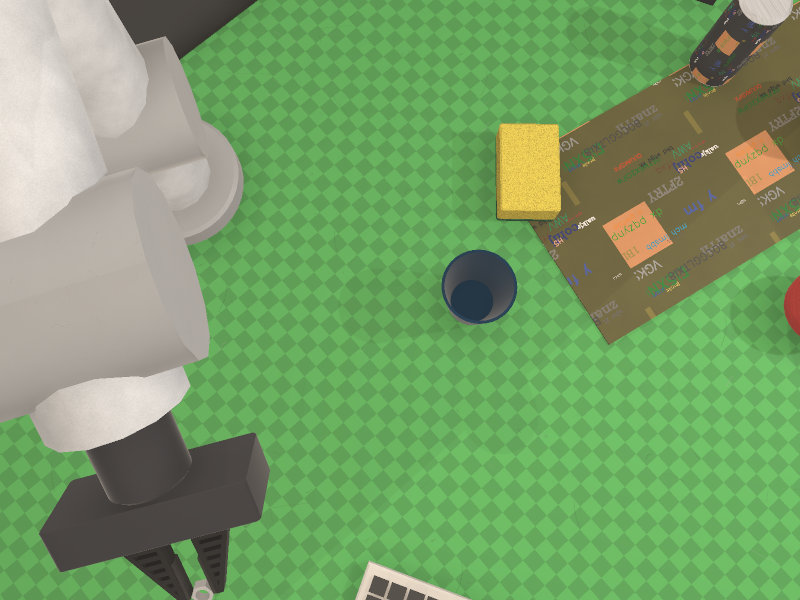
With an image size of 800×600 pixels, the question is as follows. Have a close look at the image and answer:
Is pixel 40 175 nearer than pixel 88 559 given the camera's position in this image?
Yes

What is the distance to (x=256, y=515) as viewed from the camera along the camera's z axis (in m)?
0.417

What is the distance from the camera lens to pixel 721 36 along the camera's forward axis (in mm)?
769

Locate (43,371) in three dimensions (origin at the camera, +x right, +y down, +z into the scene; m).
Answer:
(-0.171, 0.034, 0.353)

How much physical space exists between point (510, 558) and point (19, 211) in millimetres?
584

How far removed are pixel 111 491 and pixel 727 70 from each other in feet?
2.444

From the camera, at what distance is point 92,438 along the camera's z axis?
37.7 cm

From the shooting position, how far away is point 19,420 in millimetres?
775

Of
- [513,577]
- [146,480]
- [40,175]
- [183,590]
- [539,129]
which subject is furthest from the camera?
[539,129]

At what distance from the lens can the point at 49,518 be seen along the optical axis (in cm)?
42.6

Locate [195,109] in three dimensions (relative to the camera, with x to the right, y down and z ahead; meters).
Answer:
(-0.191, -0.178, 0.687)

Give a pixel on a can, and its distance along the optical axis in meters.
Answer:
(736, 38), 0.753 meters

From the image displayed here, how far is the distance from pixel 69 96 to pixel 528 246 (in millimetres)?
541

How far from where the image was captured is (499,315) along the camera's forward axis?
71.9cm

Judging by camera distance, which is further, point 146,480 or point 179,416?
point 179,416

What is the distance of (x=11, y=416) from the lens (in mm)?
376

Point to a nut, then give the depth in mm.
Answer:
(202,586), 461 mm

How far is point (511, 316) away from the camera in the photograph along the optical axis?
798mm

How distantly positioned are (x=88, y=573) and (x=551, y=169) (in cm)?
63.4
